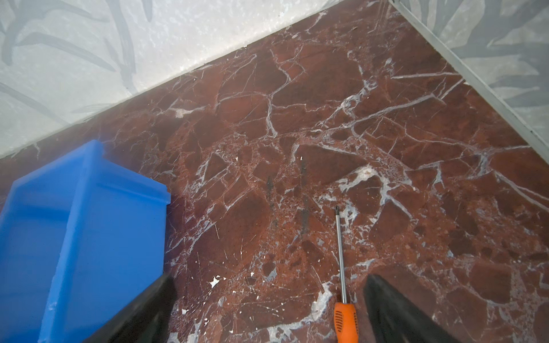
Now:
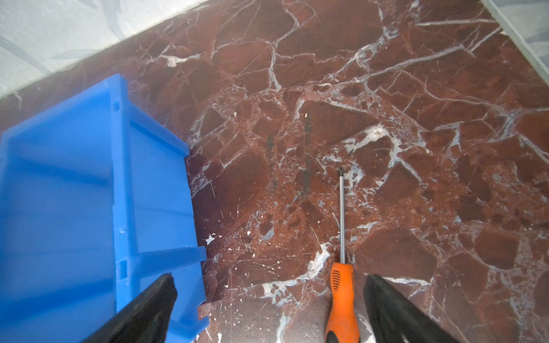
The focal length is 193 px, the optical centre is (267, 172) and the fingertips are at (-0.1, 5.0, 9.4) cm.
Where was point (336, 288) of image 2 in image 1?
[340, 330]
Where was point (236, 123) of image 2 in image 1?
[237, 167]
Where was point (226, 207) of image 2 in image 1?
[230, 248]
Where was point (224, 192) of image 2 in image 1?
[227, 233]
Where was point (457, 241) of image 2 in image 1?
[452, 275]
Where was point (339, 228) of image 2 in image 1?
[339, 266]
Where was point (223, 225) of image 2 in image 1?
[227, 267]
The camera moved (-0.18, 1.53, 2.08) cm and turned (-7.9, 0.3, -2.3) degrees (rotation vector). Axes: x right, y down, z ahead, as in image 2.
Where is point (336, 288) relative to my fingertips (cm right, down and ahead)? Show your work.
Same point in image 1: (340, 330)
Lens distortion: small
Without the rotation = (340, 330) rotated by (7.9, -0.3, 2.3) degrees = (327, 292)
Parallax in x = 327 - 336 = -9 px, too small to triangulate
Estimated depth: about 18.5 cm
Right of the camera: about 6.7 cm
Down from the camera: about 10.4 cm
Offset = (right, down, depth) - fingertips = (6.7, 10.4, 18.5) - (-0.1, 5.0, 9.4) = (6.8, 5.4, 9.1) cm
Between the fingers? no
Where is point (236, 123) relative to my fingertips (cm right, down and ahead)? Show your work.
Same point in image 1: (237, 167)
Lens distortion: small, but non-square pixels can throw off triangulation
Estimated depth: about 27.8 cm
Right of the camera: about -4.5 cm
Down from the camera: about -6.6 cm
Offset = (right, down, depth) - fingertips = (-4.5, -6.6, 27.8) - (-0.1, 5.0, 9.4) = (-4.4, -11.6, 18.4) cm
Between the fingers? no
